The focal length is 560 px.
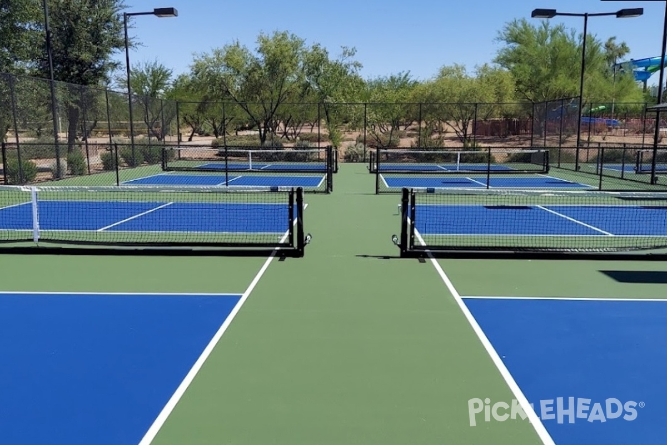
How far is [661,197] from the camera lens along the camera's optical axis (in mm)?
9883

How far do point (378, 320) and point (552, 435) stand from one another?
248 cm

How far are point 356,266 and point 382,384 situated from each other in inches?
150

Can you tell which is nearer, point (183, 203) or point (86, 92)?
point (183, 203)

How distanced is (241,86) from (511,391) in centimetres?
3143

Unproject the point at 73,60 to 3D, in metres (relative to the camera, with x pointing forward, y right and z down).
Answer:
(27.89, -12.85, -7.98)

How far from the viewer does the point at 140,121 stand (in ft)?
91.7

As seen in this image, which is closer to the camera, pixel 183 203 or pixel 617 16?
pixel 183 203

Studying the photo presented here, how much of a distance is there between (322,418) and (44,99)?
20.4 metres

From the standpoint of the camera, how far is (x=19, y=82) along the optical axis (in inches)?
753

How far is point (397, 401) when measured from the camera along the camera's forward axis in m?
4.37

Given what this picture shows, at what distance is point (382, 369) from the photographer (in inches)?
194

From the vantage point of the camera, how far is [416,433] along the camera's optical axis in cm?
393

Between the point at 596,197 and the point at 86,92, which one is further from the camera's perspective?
the point at 86,92

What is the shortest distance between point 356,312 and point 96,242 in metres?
5.20

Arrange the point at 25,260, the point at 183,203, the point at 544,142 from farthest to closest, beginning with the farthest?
1. the point at 544,142
2. the point at 183,203
3. the point at 25,260

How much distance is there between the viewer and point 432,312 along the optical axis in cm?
640

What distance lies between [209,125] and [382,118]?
2055 centimetres

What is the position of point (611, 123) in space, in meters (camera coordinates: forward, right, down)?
(43.09, 21.25, -7.54)

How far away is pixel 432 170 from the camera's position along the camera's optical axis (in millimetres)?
25422

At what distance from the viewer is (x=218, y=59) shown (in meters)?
33.3

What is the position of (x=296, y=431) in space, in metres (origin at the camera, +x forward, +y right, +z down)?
(3.94, -0.26, 1.46)

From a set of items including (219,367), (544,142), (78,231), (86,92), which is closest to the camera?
(219,367)
